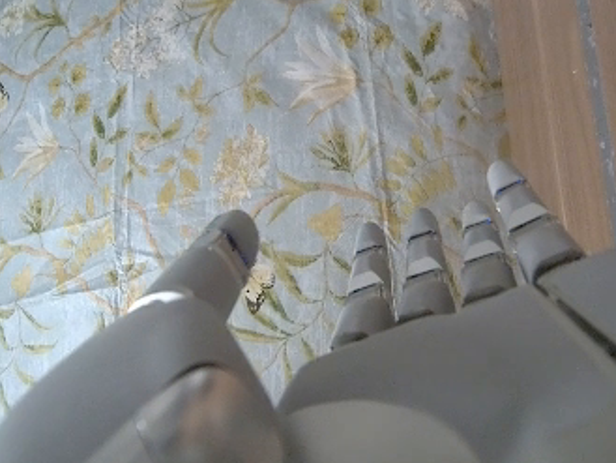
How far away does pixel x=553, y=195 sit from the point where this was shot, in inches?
14 in
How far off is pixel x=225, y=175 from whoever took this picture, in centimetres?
54 cm
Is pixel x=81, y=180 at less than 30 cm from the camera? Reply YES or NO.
NO
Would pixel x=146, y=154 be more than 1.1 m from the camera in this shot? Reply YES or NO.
NO
